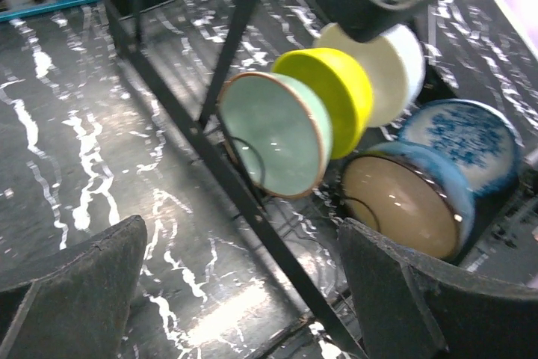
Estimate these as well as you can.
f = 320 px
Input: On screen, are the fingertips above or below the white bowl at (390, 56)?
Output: below
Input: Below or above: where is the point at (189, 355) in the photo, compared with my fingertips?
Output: below
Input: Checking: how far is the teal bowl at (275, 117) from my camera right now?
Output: roughly 28.5 cm
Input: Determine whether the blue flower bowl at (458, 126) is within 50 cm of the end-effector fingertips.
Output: yep
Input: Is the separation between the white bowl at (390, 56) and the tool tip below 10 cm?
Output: nope
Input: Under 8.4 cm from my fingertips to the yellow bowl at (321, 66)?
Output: nope
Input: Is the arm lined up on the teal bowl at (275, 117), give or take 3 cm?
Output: nope
